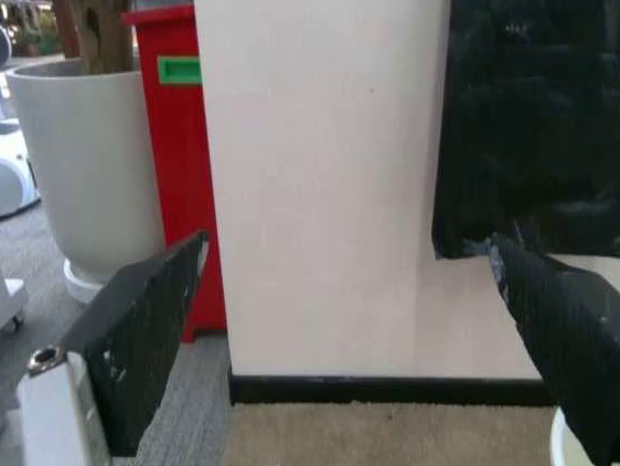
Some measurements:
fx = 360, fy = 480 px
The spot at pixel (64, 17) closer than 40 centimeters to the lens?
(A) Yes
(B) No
B
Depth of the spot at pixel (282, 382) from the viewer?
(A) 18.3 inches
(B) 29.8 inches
B
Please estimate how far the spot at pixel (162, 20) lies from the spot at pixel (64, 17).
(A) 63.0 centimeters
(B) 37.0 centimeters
A
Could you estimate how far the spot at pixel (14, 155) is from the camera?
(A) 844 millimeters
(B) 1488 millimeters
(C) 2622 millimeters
B
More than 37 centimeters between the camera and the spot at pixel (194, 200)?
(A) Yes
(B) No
A
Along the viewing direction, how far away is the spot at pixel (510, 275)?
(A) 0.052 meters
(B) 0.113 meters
B
